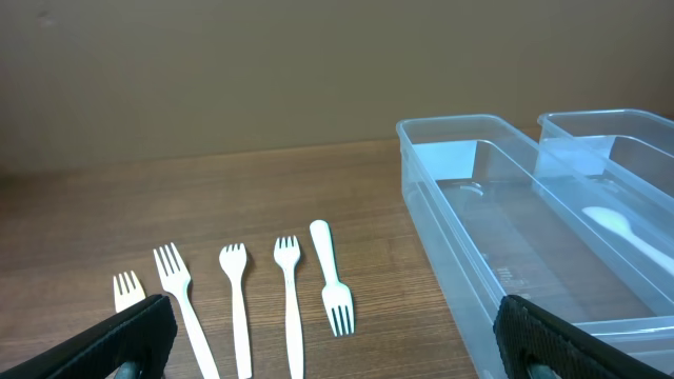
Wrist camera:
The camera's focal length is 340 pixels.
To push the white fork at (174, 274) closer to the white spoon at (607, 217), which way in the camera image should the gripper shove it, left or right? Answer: right
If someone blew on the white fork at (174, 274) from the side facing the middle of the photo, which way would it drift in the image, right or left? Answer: left
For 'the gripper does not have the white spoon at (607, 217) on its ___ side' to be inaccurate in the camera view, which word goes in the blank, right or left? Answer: right
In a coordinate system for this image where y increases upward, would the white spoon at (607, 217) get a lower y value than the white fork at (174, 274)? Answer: no
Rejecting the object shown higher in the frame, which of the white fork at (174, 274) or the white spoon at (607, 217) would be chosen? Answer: the white fork
